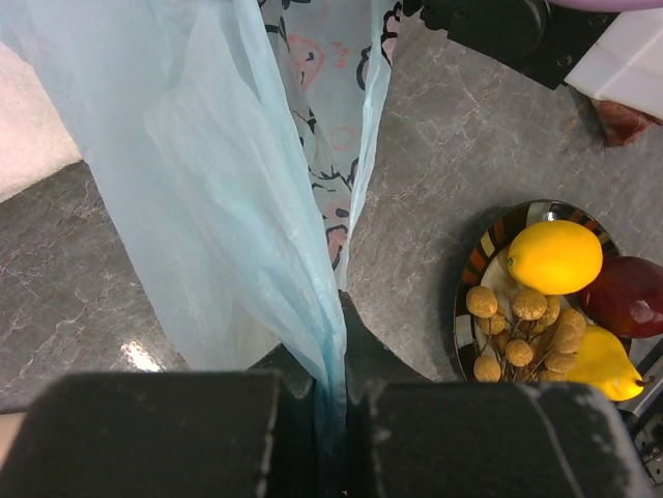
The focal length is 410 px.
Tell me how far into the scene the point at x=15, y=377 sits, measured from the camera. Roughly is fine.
About 27 centimeters
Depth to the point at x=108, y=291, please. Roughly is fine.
About 29 centimeters
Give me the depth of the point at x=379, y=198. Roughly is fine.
About 36 centimeters
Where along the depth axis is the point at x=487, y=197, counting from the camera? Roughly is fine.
About 39 centimeters
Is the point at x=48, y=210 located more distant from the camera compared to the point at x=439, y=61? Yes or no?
No
